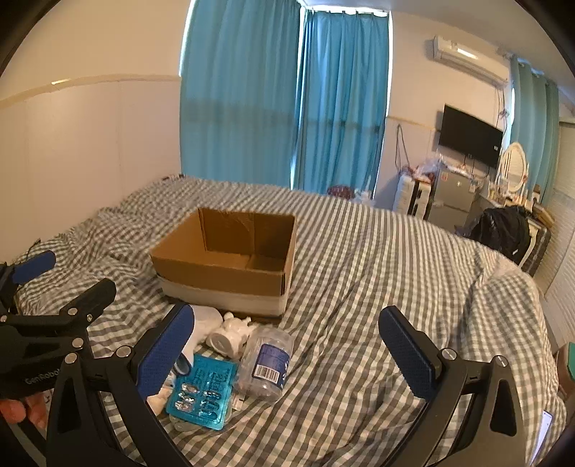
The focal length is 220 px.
Input: Relative to the teal blister pack near (202, 395), how far back does the white figurine near (231, 332) sit? In inches, please. Answer in JSON.
Output: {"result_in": 2.8}
Input: depth of the spot at pixel (397, 406)
In inches, please. Answer in JSON.
Output: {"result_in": 7.2}
Input: What distance is the spot at pixel (214, 406) from the camera at? In inches, please. Answer in JSON.
Output: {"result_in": 7.2}
Input: Say whether the spot at pixel (375, 103) is located less than 110 inches from the camera that shot this. Answer in JSON.
Output: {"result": true}
Input: camera to the spot at pixel (253, 327) distance pls
In inches, please. Answer in JSON.
Output: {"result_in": 12.1}
Input: Where along the depth axis is the checked bed near (377, 287), counting from the camera? In inches, please. Answer in JSON.
Output: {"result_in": 14.6}
